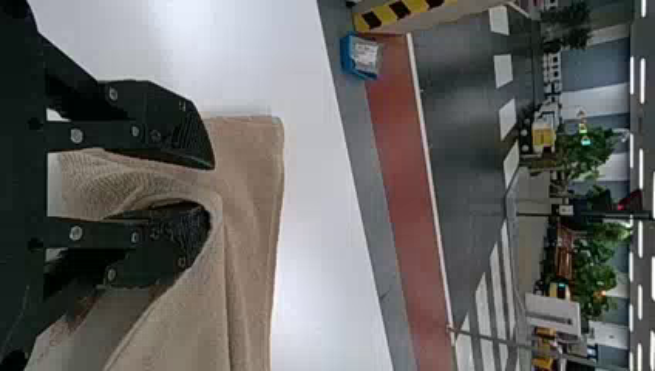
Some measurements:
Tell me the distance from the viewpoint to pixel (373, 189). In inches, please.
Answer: 87 inches.
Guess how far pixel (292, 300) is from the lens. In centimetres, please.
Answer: That's 45 centimetres.
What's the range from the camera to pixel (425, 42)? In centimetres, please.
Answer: Maybe 310 centimetres.
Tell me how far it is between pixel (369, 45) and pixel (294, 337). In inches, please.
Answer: ~73 inches
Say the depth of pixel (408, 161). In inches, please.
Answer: Depth: 106 inches.
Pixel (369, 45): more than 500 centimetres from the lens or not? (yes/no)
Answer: no
